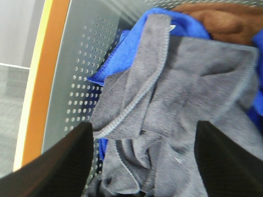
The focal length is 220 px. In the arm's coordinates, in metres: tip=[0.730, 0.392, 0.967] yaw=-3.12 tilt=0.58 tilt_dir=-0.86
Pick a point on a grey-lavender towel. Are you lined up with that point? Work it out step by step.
Grey-lavender towel: at (180, 107)
Spot straight below the gripper: (181, 119)
Error right in the picture ≈ -0.004 m
Error up in the picture ≈ 0.012 m
Picture right, in the arm's axes = (cos(yaw), sin(yaw)) = (cos(-3.12), sin(-3.12)) = (-1.000, -0.022)
Picture up, in the arm's axes = (-sin(yaw), cos(yaw)) = (0.022, -1.000)
Move = error right × picture right + error up × picture up = -0.004 × (-1.000, -0.022) + 0.012 × (0.022, -1.000) = (0.004, -0.012) m
New position = tip + move = (0.730, 0.392) + (0.004, -0.012) = (0.734, 0.380) m
Length of the move = √(0.004² + (-0.012)²) = 0.013 m
Lined up (within 0.02 m)? 0.013 < 0.02, so yes
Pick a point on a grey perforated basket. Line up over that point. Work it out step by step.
Grey perforated basket: at (86, 70)
Spot straight below the gripper: (181, 119)
Error right in the picture ≈ -0.124 m
Error up in the picture ≈ 0.053 m
Picture right, in the arm's axes = (cos(yaw), sin(yaw)) = (cos(-3.12), sin(-3.12)) = (-1.000, -0.022)
Picture up, in the arm's axes = (-sin(yaw), cos(yaw)) = (0.022, -1.000)
Move = error right × picture right + error up × picture up = -0.124 × (-1.000, -0.022) + 0.053 × (0.022, -1.000) = (0.125, -0.050) m
New position = tip + move = (0.730, 0.392) + (0.125, -0.050) = (0.855, 0.342) m
Length of the move = √(0.125² + (-0.050)²) = 0.135 m
Already lined up (within 0.02 m)? 0.135 ≥ 0.02, so no
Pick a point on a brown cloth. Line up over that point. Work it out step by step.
Brown cloth: at (225, 20)
Spot straight below the gripper: (181, 119)
Error right in the picture ≈ 0.040 m
Error up in the picture ≈ 0.124 m
Picture right, in the arm's axes = (cos(yaw), sin(yaw)) = (cos(-3.12), sin(-3.12)) = (-1.000, -0.022)
Picture up, in the arm's axes = (-sin(yaw), cos(yaw)) = (0.022, -1.000)
Move = error right × picture right + error up × picture up = 0.040 × (-1.000, -0.022) + 0.124 × (0.022, -1.000) = (-0.037, -0.125) m
New position = tip + move = (0.730, 0.392) + (-0.037, -0.125) = (0.693, 0.267) m
Length of the move = √((-0.037)² + (-0.125)²) = 0.130 m
Already lined up (within 0.02 m)? 0.130 ≥ 0.02, so no
